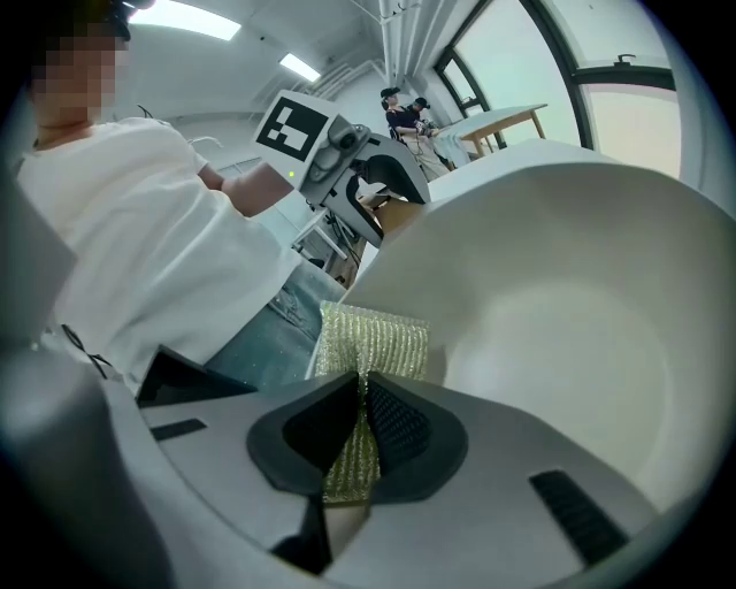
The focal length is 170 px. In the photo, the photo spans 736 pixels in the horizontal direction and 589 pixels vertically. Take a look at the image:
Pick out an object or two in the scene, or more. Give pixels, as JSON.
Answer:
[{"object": "gold scrubber", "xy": [376, 341]}]

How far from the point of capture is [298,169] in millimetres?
150

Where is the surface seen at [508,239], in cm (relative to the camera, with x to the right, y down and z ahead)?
(15.0, -5.1, 14.7)

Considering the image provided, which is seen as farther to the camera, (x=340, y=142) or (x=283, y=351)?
(x=283, y=351)

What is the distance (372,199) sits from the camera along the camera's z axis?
0.729ft

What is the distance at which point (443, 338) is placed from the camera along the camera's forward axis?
16.5 centimetres

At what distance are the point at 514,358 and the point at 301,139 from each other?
28.3 cm

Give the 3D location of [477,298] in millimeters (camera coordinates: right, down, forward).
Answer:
(120, 11, 165)

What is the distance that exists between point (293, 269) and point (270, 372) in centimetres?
14.2

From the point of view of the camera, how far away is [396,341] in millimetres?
129

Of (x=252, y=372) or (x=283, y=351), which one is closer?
(x=252, y=372)

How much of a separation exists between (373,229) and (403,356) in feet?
0.443

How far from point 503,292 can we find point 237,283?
28.3 centimetres

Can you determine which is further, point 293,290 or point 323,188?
point 293,290

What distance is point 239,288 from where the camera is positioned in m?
0.166

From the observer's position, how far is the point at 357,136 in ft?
0.500

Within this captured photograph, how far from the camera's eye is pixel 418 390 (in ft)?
0.262

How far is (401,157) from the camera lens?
16.5 centimetres
